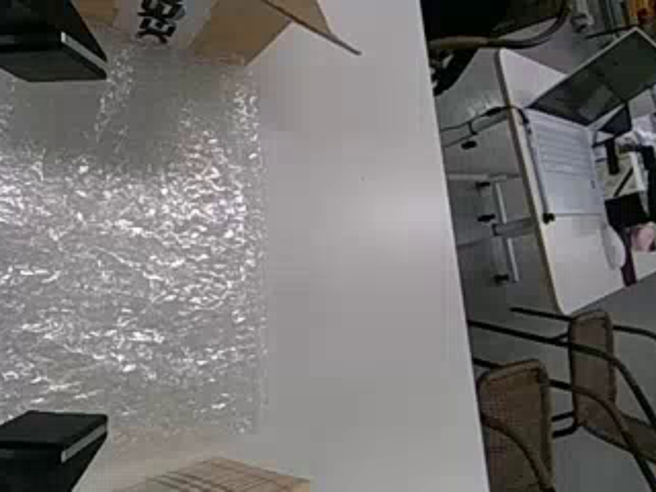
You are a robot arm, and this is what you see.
- Depth ordering question: the spot at pixel (271, 193) in front of the spot at pixel (531, 396) relative to the camera?
= Yes.
- What is the depth separation between the spot at pixel (212, 345) and the spot at pixel (650, 220), the farther of the two? I need it in mm. A rough figure will do. Just the number.
= 862
- Determine whether the spot at pixel (437, 318) is positioned farther from the camera than the spot at pixel (52, 119).
= Yes.
- Could you estimate how far the spot at pixel (443, 345) is from the camera? I need it in mm. A rough figure will do. Just the number.
= 465
- Estimate how far the spot at pixel (443, 345) lies from the spot at pixel (212, 345) in the physical scene. I need it in mm. A rough figure will do. Just the number.
= 261
- From the spot at pixel (650, 220), how far is the spot at pixel (437, 318)? I need it in mm. A rough figure will do. Just the number.
= 1020
